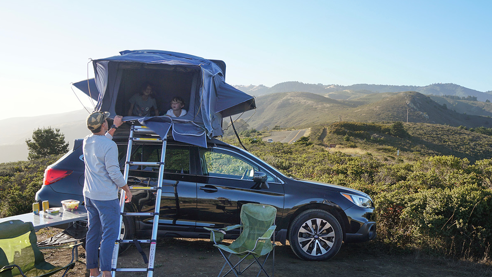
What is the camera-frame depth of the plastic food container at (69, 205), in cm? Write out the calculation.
Edge pixels: (60, 202), (79, 202)
Physical size across the line of sight: about 24.6 cm
Size in pixels = 79 - 60 = 19 px
Focal length: about 370 px
Depth = focal length * physical size / size in pixels = 370 * 24.6 / 19 = 479.1 cm
